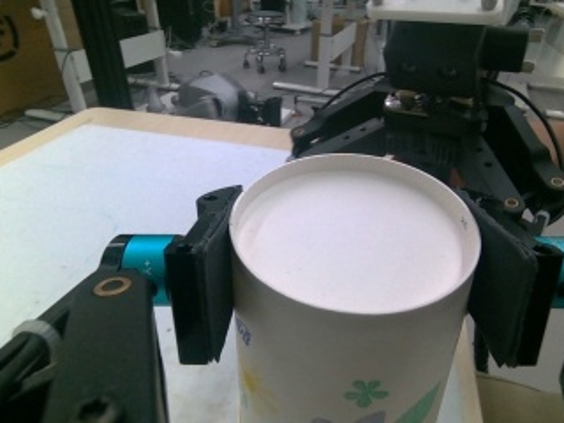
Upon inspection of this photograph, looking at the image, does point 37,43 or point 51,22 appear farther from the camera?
point 37,43

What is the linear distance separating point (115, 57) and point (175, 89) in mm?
1369

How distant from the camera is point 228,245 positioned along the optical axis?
87 millimetres

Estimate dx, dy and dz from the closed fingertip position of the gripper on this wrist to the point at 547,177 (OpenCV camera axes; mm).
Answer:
(90, -21, 36)

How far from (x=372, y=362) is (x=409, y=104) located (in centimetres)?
14.8

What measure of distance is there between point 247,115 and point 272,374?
2.01 metres

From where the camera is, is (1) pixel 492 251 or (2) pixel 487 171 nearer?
(1) pixel 492 251

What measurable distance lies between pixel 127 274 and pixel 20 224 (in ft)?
1.23

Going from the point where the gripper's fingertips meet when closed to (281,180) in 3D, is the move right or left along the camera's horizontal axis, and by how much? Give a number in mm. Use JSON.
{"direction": "left", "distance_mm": 18}

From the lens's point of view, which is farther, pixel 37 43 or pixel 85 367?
pixel 37 43

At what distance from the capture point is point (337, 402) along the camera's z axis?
79 millimetres

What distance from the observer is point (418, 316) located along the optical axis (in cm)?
6.9

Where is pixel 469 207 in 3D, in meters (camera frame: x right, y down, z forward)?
(0.046, -0.001, 0.090)

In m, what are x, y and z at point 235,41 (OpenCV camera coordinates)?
(-0.475, -1.753, 3.976)

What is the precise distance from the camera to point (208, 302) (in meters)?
0.08

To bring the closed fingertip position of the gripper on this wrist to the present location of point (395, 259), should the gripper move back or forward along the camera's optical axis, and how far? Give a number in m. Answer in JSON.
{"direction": "back", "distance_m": 0.031}

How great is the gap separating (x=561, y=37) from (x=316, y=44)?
2.16 metres

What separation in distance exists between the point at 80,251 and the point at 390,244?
331mm

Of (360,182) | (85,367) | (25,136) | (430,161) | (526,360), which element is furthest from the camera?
(25,136)

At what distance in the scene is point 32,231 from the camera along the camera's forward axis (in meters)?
0.37

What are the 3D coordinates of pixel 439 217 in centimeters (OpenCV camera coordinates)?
(3.9, 0.2, 9.1)

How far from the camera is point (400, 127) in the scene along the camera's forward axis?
0.625ft

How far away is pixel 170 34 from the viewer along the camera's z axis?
3639 millimetres

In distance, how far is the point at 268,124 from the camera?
1.98m

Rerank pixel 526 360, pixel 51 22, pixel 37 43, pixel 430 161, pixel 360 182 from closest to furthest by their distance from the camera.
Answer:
pixel 526 360, pixel 360 182, pixel 430 161, pixel 51 22, pixel 37 43

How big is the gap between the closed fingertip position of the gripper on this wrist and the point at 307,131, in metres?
0.11

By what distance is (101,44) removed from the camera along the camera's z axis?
4.042 ft
